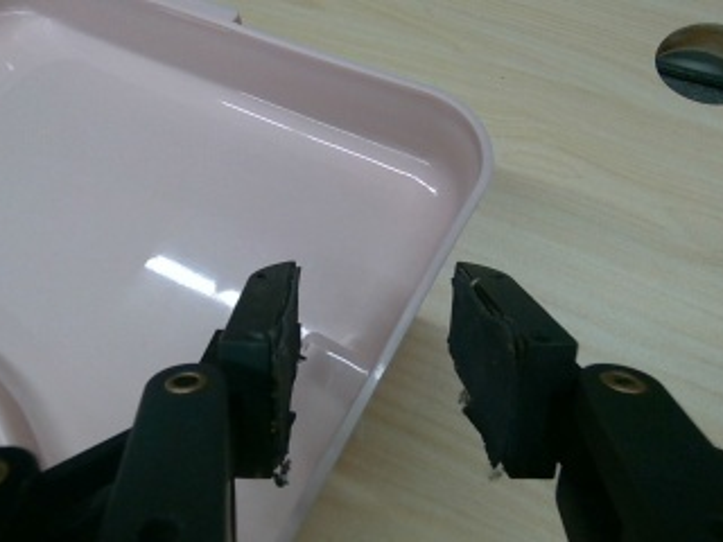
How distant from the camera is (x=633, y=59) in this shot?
9.97 inches

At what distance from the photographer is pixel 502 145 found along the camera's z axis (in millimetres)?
243

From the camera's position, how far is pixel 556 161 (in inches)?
9.35

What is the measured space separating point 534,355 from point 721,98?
24.7cm

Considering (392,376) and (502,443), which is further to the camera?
(392,376)

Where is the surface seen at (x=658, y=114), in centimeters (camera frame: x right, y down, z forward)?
(14.1, -7.5, 24.1)

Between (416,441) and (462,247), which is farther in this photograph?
(462,247)

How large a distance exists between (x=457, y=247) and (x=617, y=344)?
7.6cm

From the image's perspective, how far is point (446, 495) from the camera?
19.2 cm

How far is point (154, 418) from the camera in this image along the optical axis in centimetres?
6.2

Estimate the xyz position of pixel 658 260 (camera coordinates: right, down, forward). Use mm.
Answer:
(127, -4, 216)

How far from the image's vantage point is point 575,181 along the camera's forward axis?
0.23 meters

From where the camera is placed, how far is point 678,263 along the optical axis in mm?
215

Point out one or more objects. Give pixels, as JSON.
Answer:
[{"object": "open lid", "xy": [138, 213]}]

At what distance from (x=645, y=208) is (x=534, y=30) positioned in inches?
4.49

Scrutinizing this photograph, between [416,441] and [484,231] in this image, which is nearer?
[416,441]

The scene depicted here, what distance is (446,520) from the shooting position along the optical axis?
0.19 metres

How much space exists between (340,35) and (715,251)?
215mm
